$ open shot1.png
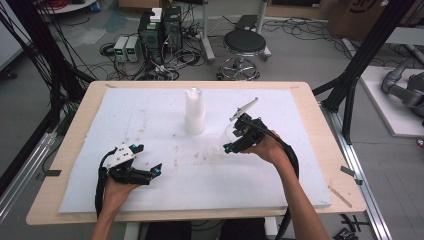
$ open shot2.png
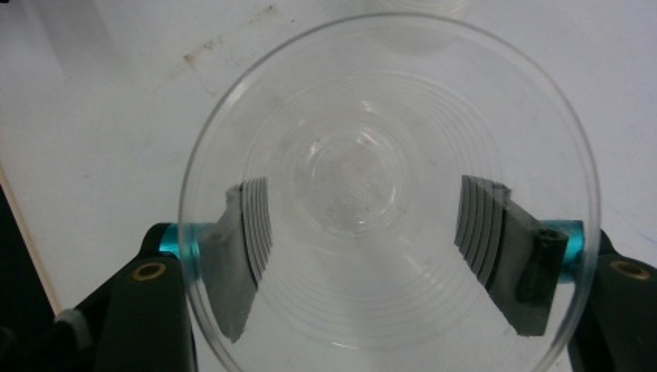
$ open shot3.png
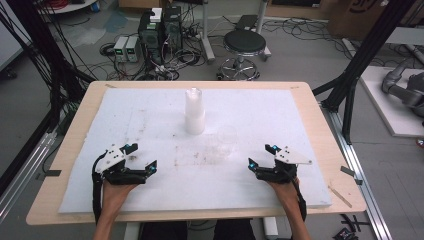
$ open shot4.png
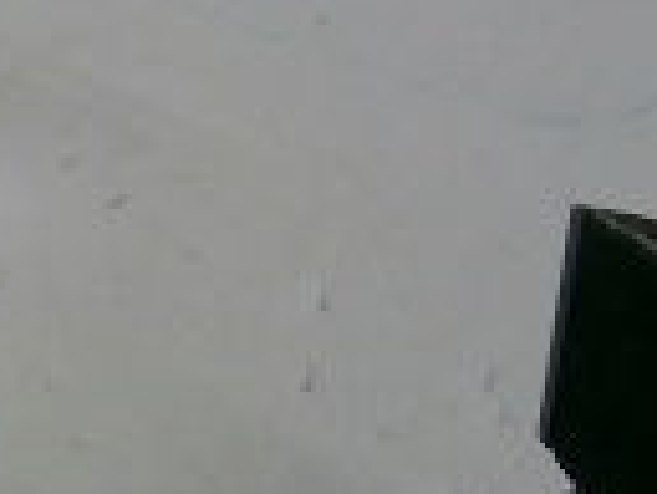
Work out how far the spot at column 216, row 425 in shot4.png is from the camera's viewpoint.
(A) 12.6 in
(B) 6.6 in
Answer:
(B)
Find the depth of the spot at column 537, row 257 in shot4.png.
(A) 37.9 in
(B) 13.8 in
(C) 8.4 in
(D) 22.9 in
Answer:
(C)
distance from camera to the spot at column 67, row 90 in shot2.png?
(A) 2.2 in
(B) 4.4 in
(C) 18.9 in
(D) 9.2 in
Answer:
(D)
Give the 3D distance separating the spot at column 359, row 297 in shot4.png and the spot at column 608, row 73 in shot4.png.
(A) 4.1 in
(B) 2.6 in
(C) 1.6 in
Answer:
(A)
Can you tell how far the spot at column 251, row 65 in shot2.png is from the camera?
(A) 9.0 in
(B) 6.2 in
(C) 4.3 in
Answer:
(A)
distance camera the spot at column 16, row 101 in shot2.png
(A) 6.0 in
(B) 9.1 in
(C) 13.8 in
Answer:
(B)
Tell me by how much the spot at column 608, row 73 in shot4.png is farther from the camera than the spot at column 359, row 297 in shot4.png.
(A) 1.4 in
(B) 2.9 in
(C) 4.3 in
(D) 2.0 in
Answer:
(B)
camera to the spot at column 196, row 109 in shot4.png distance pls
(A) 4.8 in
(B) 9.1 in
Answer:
(B)
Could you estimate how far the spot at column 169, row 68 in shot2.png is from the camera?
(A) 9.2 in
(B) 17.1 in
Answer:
(A)
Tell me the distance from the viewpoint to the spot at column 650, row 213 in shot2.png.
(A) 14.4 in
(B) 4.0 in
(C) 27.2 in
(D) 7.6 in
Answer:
(D)
